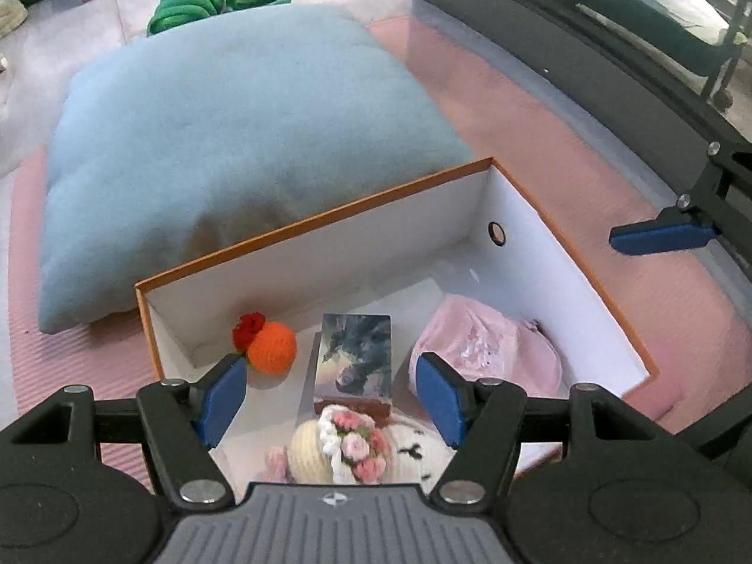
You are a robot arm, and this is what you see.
(1) Would pulling the orange ball toy toward the pink pouch mean dragging it to the left in the image?
Solution: No.
(2) To slide the orange ball toy until it touches the pink pouch, which way, left or right, must the orange ball toy be pushed as seen in the image?
Solution: Right.
